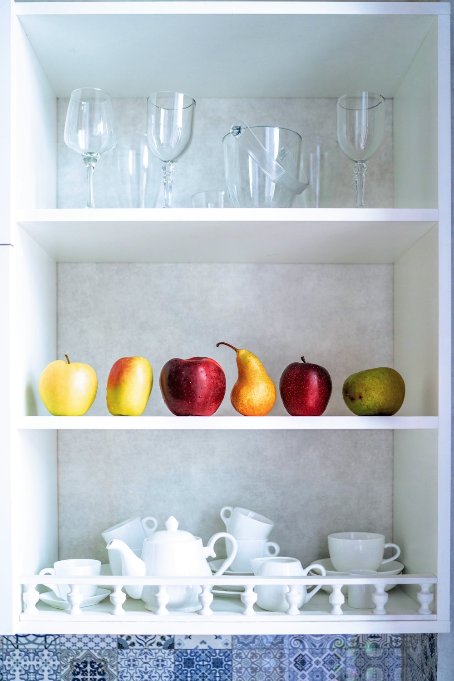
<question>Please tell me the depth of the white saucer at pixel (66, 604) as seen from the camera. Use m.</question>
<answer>1.337 m</answer>
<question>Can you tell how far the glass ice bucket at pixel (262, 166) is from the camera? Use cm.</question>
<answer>137.3 cm</answer>
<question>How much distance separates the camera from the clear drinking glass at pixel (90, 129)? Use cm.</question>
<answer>136.0 cm</answer>
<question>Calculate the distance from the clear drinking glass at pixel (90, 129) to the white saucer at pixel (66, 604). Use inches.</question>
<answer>27.3 in</answer>
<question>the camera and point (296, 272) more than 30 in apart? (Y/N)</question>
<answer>Y</answer>
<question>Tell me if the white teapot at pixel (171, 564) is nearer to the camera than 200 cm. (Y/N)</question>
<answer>Y</answer>
